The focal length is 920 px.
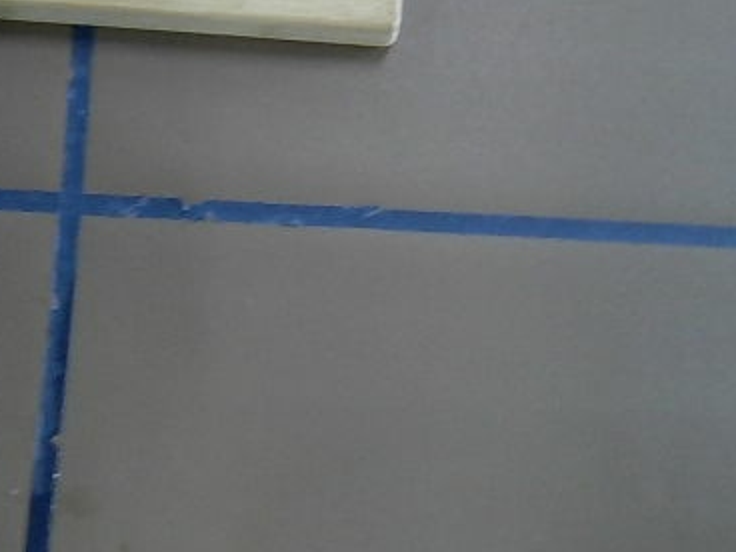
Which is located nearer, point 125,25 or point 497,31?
point 125,25

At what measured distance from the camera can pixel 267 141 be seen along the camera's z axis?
1.381 feet

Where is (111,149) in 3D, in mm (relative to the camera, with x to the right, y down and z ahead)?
(-115, -57, 411)

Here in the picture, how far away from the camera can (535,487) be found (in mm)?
403

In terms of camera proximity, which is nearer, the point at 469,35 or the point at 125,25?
the point at 125,25

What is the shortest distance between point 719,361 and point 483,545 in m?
0.136

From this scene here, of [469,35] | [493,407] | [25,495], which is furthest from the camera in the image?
[469,35]

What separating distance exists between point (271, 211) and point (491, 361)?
0.388 ft

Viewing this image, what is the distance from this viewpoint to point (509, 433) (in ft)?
1.333

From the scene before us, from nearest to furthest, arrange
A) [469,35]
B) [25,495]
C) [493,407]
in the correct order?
[25,495], [493,407], [469,35]

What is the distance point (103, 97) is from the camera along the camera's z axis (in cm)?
41.5

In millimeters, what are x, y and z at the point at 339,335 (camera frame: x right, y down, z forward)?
(-13, 26, 406)

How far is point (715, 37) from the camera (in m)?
0.461

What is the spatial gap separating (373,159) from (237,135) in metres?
0.063

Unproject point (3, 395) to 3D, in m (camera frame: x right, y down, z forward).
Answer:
(-0.155, 0.050, 0.381)

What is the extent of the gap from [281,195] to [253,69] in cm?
6.1

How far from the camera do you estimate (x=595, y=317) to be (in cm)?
42.3

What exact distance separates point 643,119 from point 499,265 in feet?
0.327

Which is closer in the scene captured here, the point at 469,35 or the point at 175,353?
the point at 175,353

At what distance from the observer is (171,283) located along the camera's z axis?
0.401 meters

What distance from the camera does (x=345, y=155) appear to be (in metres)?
0.424

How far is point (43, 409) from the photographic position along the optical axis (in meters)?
0.382

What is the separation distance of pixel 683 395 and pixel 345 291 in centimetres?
15.7
